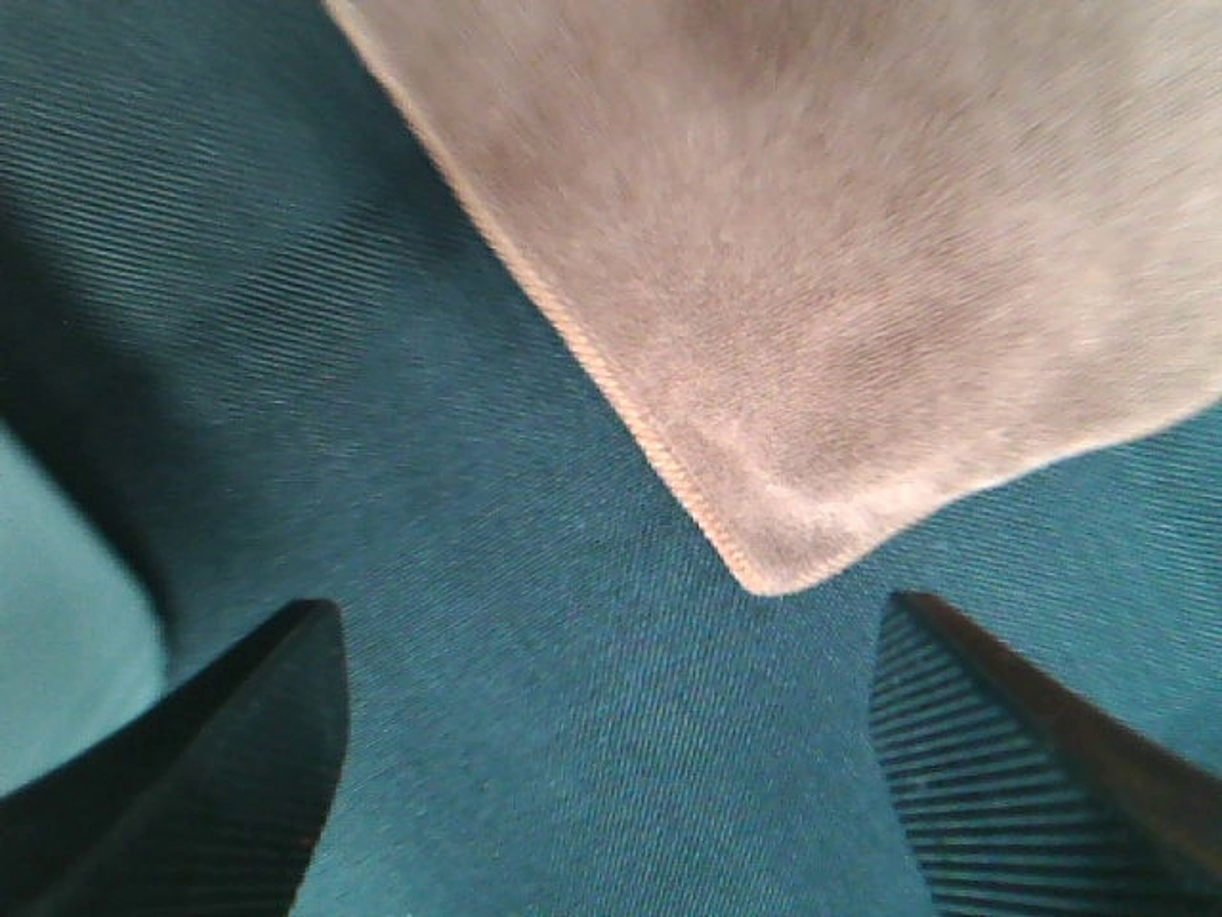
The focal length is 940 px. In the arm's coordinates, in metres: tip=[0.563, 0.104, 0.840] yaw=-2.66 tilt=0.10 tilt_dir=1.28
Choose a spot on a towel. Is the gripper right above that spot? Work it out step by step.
Towel: at (839, 287)
Where the gripper would land: (633, 362)
Error right in the picture: about 0.044 m
Error up in the picture: about 0.020 m
Picture right, in the arm's axes = (cos(yaw), sin(yaw)) = (cos(-2.66), sin(-2.66)) = (-0.886, -0.463)
Picture up, in the arm's axes = (-sin(yaw), cos(yaw)) = (0.463, -0.886)
Move = error right * picture right + error up * picture up = 0.044 * (-0.886, -0.463) + 0.020 * (0.463, -0.886) = (-0.030, -0.038) m
New position = tip + move = (0.563, 0.104) + (-0.030, -0.038) = (0.533, 0.066) m
Distance to move = sqrt((-0.030)^2 + (-0.038)^2) = 0.048 m
Lined up (within 0.02 m)? 0.048 >= 0.02, so no
